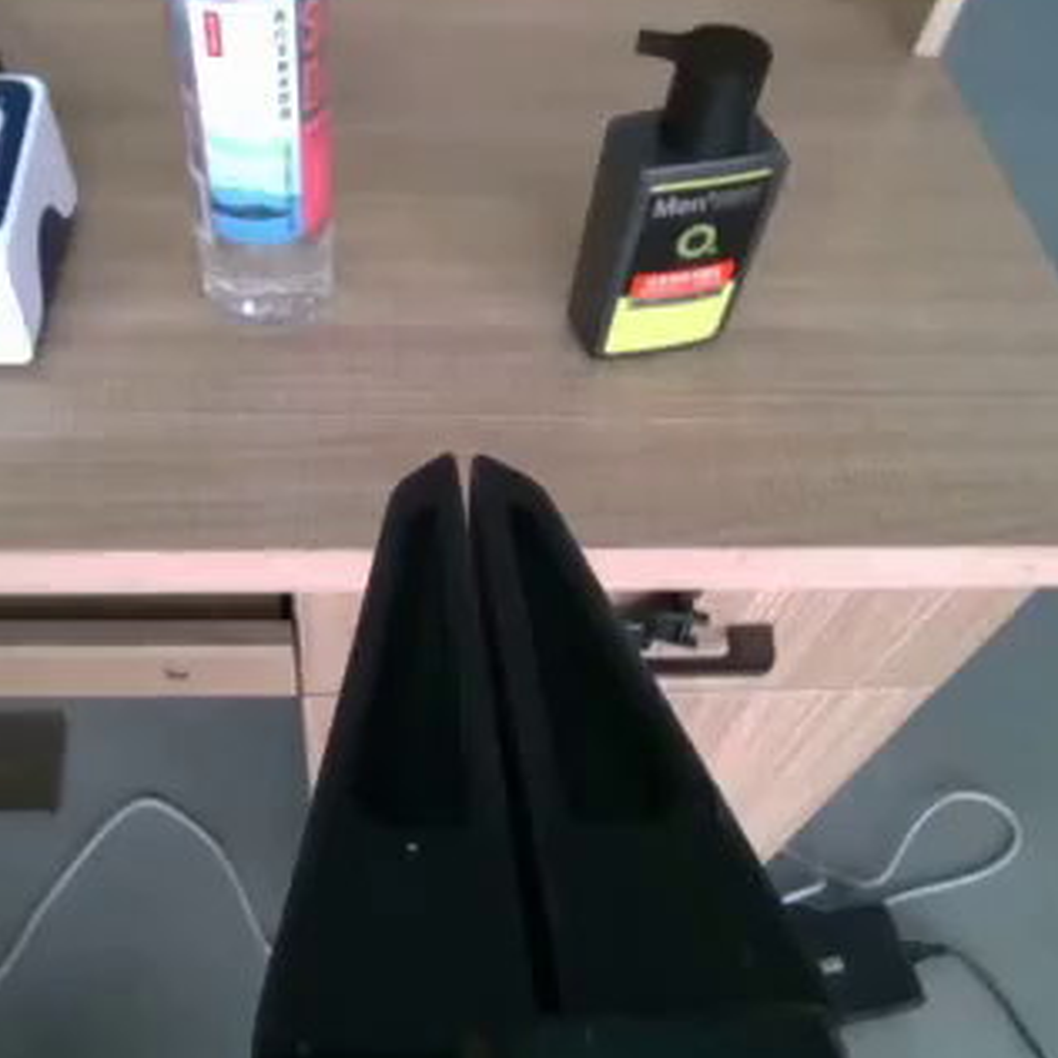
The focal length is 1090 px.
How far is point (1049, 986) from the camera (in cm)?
106.7
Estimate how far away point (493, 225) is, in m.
0.541
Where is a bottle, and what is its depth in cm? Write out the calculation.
Location: (694, 162)
Edge pixels: (646, 349), (726, 28)
Span in the image = √((726 − 646)² + (349 − 28)²) = 331 px
Physical span ≈ 13.5 cm
Distance from the camera = focal length × physical span ÷ span in the image = 1090 × 13.5 ÷ 331 = 44.5 cm
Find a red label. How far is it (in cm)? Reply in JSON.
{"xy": [681, 282], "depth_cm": 46.0}
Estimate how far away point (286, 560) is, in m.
0.435
